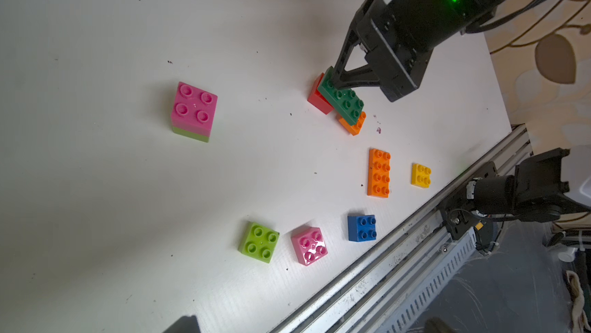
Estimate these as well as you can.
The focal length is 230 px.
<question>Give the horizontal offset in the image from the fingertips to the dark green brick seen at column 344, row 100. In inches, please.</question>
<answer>1.7 inches to the right</answer>
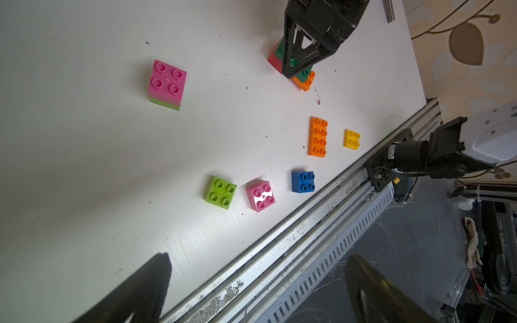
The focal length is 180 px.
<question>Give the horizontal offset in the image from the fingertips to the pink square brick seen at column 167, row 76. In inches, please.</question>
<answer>3.6 inches to the left</answer>
